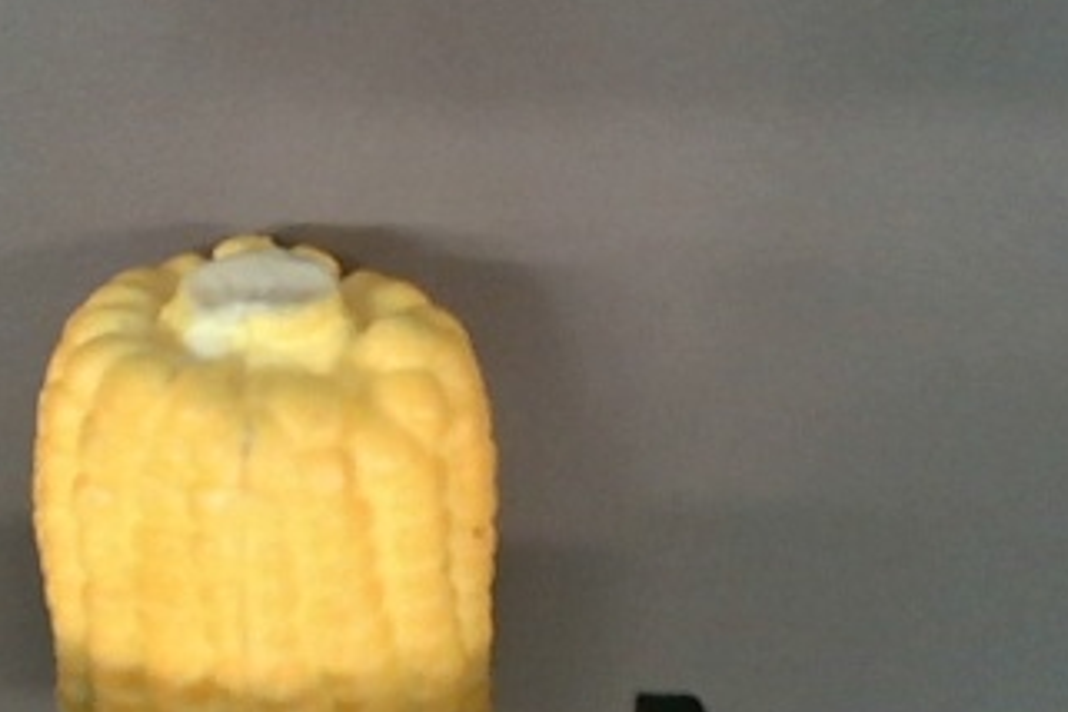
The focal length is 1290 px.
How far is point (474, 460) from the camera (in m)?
0.13
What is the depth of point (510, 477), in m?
0.17
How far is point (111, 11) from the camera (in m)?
0.15
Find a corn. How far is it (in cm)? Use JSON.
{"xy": [264, 480], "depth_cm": 12.0}
